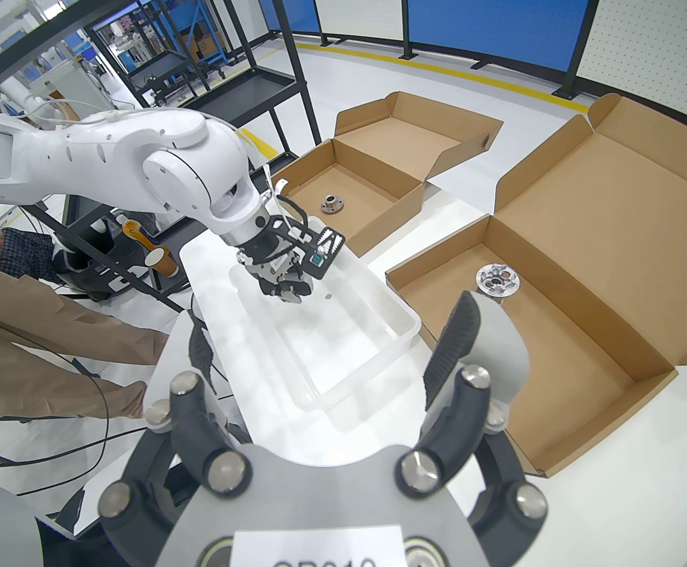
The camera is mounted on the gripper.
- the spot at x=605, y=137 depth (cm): 36.6
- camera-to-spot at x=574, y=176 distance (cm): 37.8
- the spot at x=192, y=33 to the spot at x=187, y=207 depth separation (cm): 254.9
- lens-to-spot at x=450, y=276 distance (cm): 45.3
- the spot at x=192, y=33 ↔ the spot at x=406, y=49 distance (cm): 263.7
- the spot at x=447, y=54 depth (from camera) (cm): 191.3
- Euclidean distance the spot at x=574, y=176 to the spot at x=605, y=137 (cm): 8.6
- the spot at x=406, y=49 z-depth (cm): 208.6
